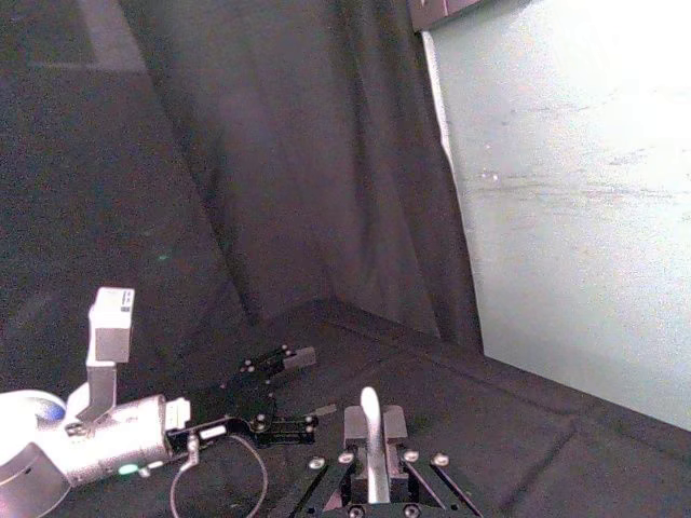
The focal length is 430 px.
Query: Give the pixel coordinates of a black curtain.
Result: column 269, row 161
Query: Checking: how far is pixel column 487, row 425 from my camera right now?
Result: 45.5cm
